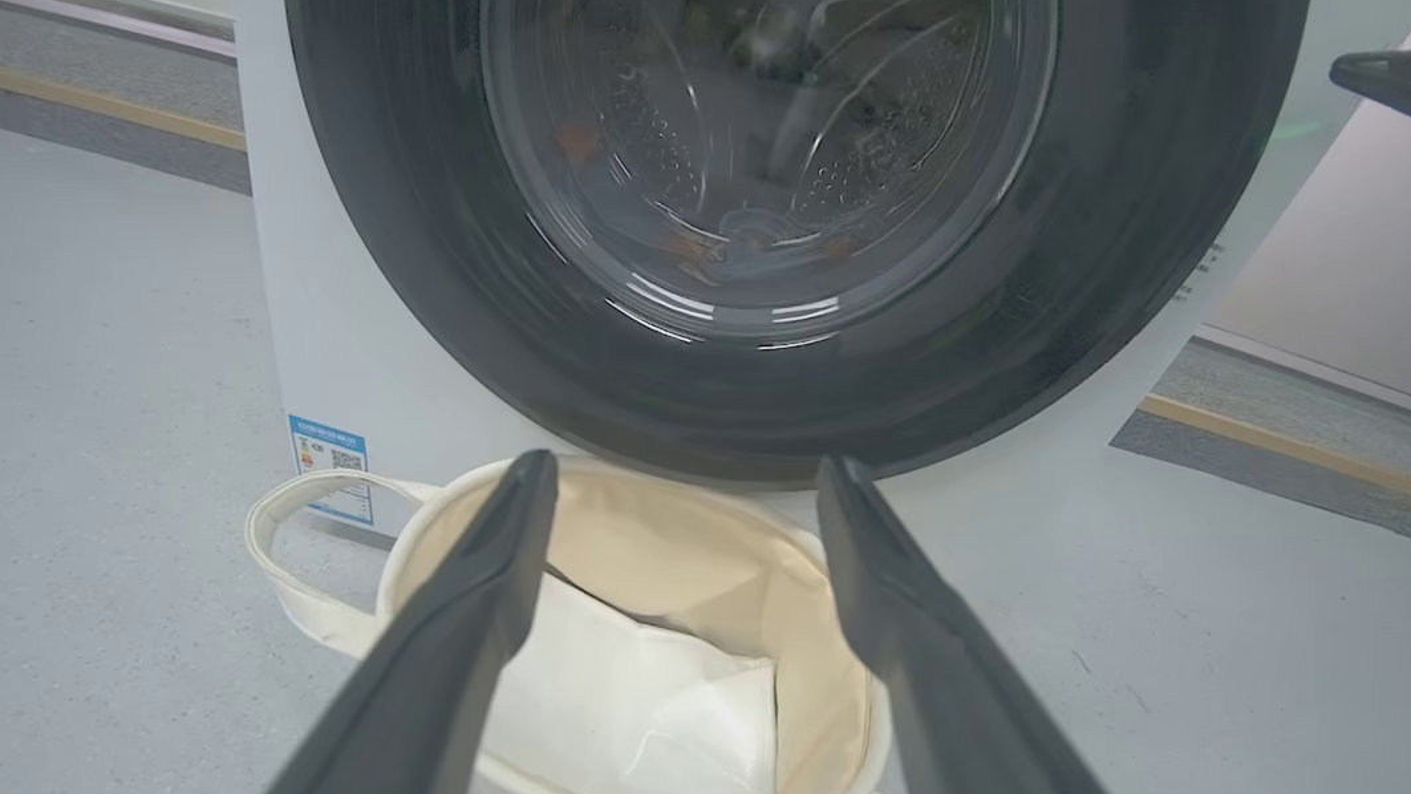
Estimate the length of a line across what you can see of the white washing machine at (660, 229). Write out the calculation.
Physical size ≈ 61.6 cm
Opposite edges: (259, 229), (1268, 229)
Apparent size = 1268 − 259 = 1009 px
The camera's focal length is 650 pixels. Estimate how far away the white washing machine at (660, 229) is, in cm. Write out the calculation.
Depth = focal length × physical size / apparent size = 650 × 61.6 / 1009 = 39.7 cm
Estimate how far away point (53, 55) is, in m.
1.134
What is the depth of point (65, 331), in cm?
77.0
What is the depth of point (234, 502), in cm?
62.8
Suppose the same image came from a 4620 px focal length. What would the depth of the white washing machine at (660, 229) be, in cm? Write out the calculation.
Depth = focal length × physical size / apparent size = 4620 × 61.6 / 1009 = 282.1 cm
